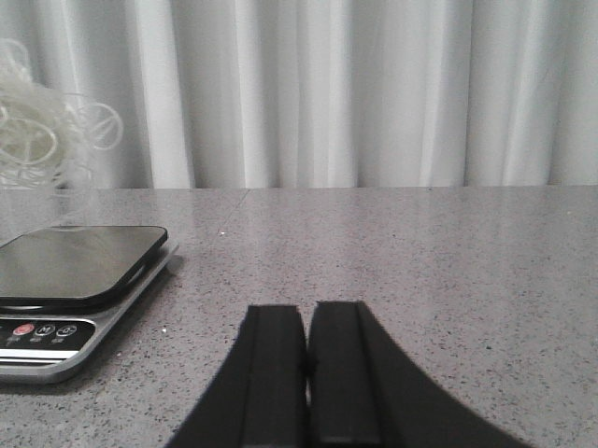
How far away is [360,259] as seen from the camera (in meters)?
0.45

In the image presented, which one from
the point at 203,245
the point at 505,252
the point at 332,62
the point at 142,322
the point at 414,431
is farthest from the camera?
the point at 332,62

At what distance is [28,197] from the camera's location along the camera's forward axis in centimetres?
71.0

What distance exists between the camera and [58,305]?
1.041ft

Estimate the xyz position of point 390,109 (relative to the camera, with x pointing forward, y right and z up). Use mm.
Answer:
(694, 141, 156)

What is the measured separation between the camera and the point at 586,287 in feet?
1.27

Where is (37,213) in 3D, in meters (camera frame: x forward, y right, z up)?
(0.628, -0.350, 0.000)

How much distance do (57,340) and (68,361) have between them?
25 mm

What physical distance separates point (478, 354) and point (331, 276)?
0.15 metres

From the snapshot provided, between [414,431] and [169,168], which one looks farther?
[169,168]

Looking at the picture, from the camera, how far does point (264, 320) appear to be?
0.10 m

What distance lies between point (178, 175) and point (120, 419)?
0.52m

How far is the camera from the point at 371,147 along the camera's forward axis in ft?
2.34

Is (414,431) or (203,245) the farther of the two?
(203,245)

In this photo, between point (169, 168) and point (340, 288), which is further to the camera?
point (169, 168)

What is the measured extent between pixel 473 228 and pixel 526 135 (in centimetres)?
23.9

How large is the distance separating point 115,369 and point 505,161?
2.012ft

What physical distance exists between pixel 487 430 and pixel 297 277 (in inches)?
14.03

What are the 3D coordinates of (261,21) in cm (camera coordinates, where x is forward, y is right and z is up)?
(65.8, -5.0, 27.4)

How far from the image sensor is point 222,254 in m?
0.47

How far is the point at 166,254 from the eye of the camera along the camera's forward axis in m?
0.42

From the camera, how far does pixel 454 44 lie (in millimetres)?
644

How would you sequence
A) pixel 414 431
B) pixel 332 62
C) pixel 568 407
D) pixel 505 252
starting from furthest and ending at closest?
pixel 332 62 > pixel 505 252 > pixel 568 407 > pixel 414 431
